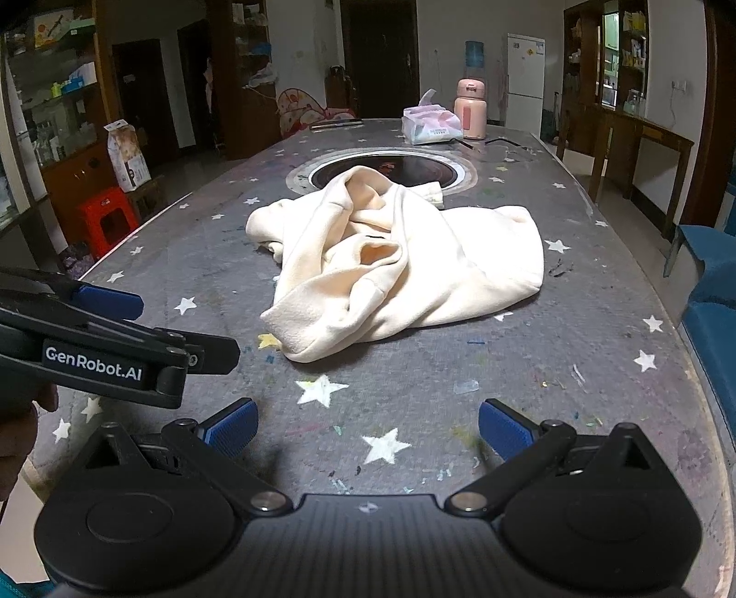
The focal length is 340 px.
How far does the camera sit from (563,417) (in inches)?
6.96

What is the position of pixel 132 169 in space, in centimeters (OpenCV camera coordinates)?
(-150.2, -95.0, 164.8)

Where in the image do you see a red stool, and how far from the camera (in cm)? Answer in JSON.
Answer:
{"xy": [108, 221], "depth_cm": 150.7}

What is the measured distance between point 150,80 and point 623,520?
5.491 metres

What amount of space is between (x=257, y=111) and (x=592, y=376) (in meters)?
4.226

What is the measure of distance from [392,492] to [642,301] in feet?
0.949

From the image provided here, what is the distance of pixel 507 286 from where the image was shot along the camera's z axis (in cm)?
23.9

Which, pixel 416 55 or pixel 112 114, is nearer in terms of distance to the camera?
pixel 112 114

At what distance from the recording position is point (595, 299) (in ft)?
0.839

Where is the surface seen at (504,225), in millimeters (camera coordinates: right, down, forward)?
(137, -93, 315)

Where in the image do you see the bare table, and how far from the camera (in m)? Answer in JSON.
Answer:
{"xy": [552, 368], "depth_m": 0.205}

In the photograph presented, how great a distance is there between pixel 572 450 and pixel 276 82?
15.275ft

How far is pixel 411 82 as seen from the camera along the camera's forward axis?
3.864 metres

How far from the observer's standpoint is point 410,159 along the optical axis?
587 mm

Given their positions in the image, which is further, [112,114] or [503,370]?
[112,114]

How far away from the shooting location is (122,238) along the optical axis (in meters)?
1.537

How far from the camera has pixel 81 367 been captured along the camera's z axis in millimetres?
77

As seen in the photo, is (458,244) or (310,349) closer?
(310,349)

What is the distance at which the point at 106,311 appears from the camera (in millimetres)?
182
